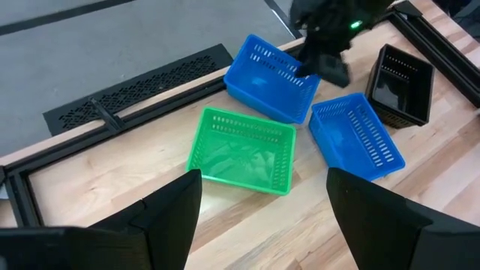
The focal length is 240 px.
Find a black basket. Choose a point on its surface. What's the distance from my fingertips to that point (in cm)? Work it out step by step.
Where the fingertips would meet: at (264, 179), depth ≈ 11.0 cm
Black basket: at (400, 81), depth ≈ 55.0 cm
Ahead = object depth - fingertip depth = 55.0 - 11.0 = 44.0 cm
Right of the fingertips ≈ 35.2 cm
Down from the fingertips ≈ -14.7 cm
Distance = √(ahead² + right² + down²) = √(44.0² + 35.2² + (-14.7)²) = 58.2 cm
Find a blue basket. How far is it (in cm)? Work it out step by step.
Position in the image: (264, 85)
Opposite edges: (234, 61), (310, 104)
Span in the image = √((310 - 234)² + (104 - 61)²) = 87 px
Actual span ≈ 16.4 cm
Depth = focal length · actual span / span in the image = 240 · 16.4 / 87 = 45.2 cm
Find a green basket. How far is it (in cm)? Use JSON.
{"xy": [244, 145], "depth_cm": 43.9}
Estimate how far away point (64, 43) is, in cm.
147.1
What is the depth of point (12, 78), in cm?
133.6
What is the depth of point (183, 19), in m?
1.678
